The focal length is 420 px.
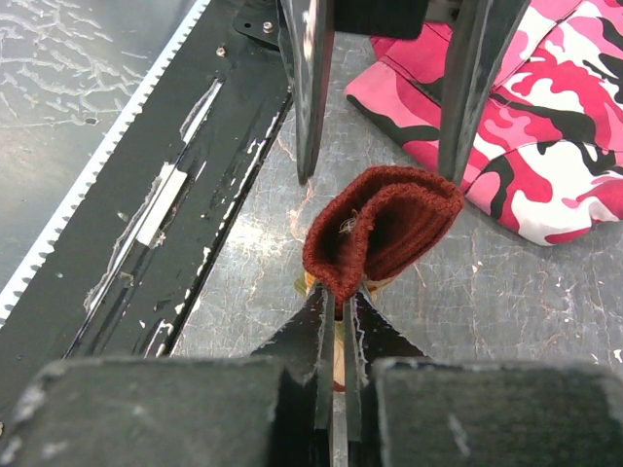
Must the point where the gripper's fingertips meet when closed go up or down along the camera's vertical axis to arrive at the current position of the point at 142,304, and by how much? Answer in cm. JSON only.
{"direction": "down", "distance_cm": 3.7}

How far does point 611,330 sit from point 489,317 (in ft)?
0.375

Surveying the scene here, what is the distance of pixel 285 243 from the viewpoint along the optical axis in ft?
1.178

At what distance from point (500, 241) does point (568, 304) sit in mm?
79

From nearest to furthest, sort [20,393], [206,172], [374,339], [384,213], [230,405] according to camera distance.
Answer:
[230,405]
[374,339]
[384,213]
[20,393]
[206,172]

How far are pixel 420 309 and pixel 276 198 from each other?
155mm

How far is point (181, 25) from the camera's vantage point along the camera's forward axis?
42.4cm

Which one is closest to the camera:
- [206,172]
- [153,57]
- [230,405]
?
[230,405]

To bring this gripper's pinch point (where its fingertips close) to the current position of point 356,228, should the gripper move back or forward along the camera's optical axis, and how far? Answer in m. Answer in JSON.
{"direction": "back", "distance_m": 0.029}

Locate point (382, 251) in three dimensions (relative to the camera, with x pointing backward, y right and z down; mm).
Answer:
(-125, 21, 5)

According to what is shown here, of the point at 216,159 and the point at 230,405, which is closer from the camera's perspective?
the point at 230,405

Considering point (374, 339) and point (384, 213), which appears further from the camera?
point (384, 213)

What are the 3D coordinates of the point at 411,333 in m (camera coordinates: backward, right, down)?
(-0.340, 0.082, 0.082)

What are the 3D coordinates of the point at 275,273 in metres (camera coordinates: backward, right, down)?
(-0.350, -0.028, 0.033)

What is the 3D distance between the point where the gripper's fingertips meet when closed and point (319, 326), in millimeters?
55

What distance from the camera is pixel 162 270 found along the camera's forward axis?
0.345m

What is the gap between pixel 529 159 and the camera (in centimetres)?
35.9

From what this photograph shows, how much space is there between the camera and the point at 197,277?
0.346 metres

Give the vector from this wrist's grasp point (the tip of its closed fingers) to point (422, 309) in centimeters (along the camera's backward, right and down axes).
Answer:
(-19.7, 8.3, 4.7)

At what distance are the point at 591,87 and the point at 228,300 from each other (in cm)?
38.9

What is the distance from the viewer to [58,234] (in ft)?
1.146

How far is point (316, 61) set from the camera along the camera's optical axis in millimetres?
134

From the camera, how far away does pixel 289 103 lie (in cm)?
41.0

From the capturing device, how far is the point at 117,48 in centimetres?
41.0

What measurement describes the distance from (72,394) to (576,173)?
429 millimetres

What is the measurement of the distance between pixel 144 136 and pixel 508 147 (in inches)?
12.67

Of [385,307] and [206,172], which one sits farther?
[206,172]
